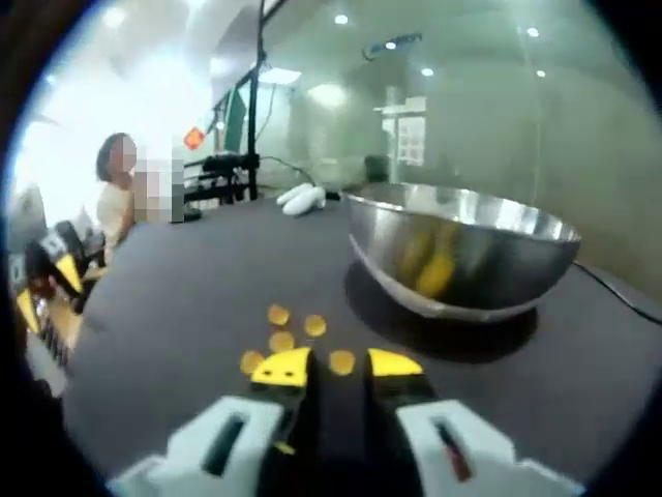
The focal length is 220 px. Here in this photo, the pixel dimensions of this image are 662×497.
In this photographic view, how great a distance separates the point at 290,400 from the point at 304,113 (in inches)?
42.84

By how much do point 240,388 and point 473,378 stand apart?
141 millimetres

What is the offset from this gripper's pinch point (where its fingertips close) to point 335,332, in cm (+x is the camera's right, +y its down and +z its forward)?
(-1.5, 0.3, 2.0)

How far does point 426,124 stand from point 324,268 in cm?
50.3

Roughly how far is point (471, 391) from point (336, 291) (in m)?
0.14

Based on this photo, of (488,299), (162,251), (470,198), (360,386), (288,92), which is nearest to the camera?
(488,299)

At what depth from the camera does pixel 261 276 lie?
0.22 meters

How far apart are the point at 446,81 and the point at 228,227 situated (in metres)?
0.63

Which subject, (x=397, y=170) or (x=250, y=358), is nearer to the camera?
(x=250, y=358)

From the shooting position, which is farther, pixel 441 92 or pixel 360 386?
pixel 441 92

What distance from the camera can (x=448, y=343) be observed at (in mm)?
132

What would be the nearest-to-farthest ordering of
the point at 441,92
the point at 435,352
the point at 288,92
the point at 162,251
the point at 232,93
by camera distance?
the point at 435,352 < the point at 162,251 < the point at 441,92 < the point at 232,93 < the point at 288,92

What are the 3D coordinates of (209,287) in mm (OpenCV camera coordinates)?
(-136, 38, 194)

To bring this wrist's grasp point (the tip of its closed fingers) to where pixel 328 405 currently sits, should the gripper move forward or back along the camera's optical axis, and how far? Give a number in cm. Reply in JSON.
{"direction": "back", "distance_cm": 3.4}

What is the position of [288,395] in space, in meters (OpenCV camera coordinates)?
(-0.019, 0.052, 0.064)

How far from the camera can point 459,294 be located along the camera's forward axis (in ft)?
0.30

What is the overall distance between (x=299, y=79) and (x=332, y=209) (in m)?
0.84

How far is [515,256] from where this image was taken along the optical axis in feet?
0.23

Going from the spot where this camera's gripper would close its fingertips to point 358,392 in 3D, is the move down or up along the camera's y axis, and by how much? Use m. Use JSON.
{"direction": "down", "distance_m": 0.023}

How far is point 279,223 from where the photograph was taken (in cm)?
41.3

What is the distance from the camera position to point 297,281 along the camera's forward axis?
0.21m

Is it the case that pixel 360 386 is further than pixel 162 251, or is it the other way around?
pixel 162 251

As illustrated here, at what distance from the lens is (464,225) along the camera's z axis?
2.91 inches

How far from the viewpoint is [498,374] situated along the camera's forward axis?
98mm

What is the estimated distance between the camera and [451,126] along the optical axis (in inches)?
17.00

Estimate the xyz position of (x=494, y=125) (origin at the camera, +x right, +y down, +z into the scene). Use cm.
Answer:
(35.2, -28.5, 34.0)

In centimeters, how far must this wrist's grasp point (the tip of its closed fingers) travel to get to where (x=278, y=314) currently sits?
6.7
